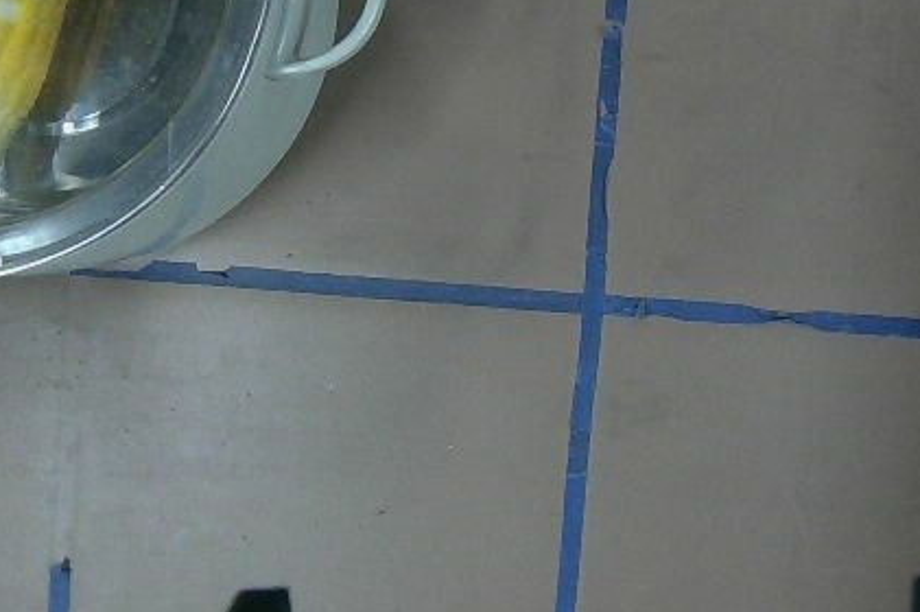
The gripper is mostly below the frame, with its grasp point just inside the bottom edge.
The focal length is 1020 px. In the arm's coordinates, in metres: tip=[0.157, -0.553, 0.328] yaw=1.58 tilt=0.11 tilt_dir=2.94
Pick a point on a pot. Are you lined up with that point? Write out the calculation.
Pot: pixel (287, 119)
Going straight down, the gripper lands at: (533, 354)
Gap right in the image ≈ -0.099 m
Gap up in the image ≈ 0.107 m
Image right, in the arm's axes = (cos(yaw), sin(yaw)) = (cos(1.58), sin(1.58)) = (-0.009, 1.000)
Image up, in the arm's axes = (-sin(yaw), cos(yaw)) = (-1.000, -0.009)
Move = gap right × image right + gap up × image up = -0.099 × (-0.009, 1.000) + 0.107 × (-1.000, -0.009) = (-0.106, -0.100) m
Goal = tip + move = (0.157, -0.553) + (-0.106, -0.100) = (0.051, -0.653) m
Distance to move = √((-0.106)² + (-0.100)²) = 0.146 m
Lined up (within 0.02 m)? 0.146 ≥ 0.02, so no
